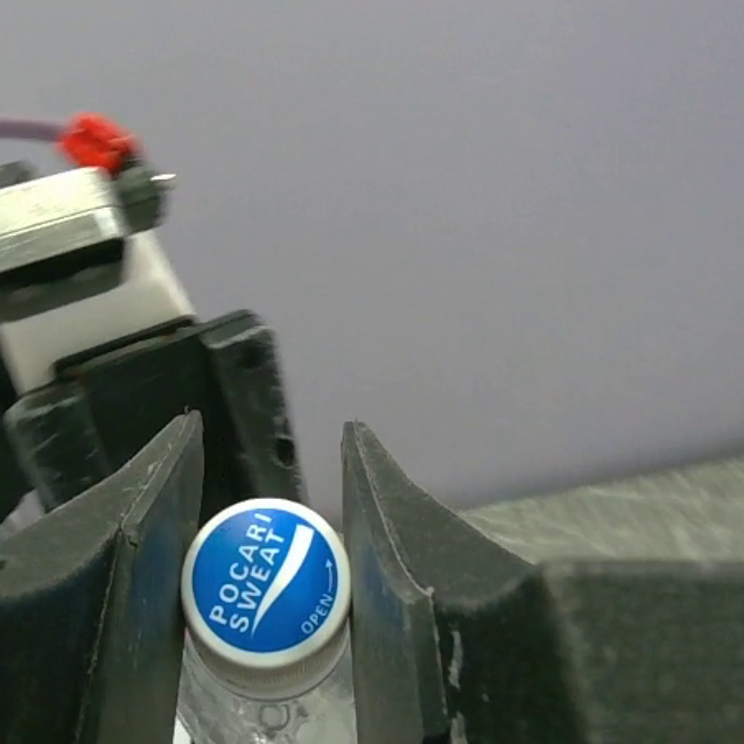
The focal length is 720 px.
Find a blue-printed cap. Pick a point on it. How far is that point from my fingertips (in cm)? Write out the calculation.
Where the fingertips would meet: at (273, 435), depth ≈ 14.9 cm
Blue-printed cap: at (265, 575), depth ≈ 11.7 cm
Ahead = object depth - fingertip depth = 11.7 - 14.9 = -3.2 cm
Right of the fingertips ≈ 0.0 cm
Down from the fingertips ≈ 1.9 cm
Total distance = sqrt(ahead^2 + right^2 + down^2) = sqrt((-3.2)^2 + 0.0^2 + 1.9^2) = 3.7 cm
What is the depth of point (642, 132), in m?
0.593
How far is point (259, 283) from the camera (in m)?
0.647
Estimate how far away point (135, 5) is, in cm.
51.8
